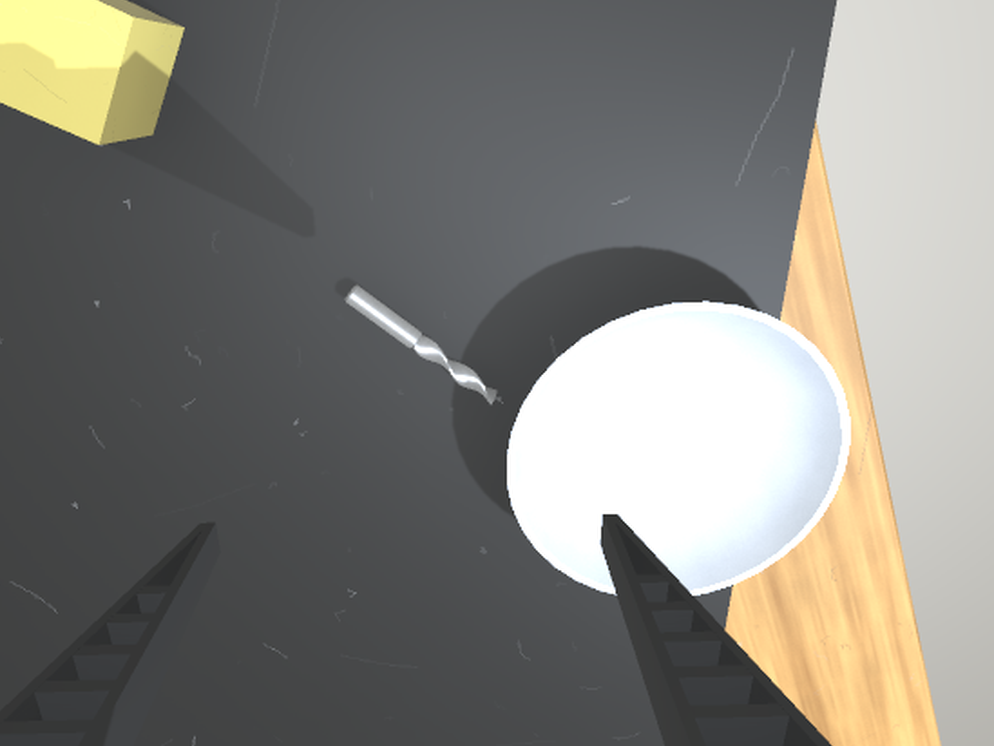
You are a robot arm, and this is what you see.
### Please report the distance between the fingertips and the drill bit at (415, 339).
10.4 cm.

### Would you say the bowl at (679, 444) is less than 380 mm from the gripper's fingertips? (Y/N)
Y

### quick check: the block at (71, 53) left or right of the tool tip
Left, I think.

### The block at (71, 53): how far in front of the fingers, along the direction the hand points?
It's 7.3 cm.

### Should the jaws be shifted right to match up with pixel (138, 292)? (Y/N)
N

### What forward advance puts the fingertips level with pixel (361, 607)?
Around 11.1 cm to go.

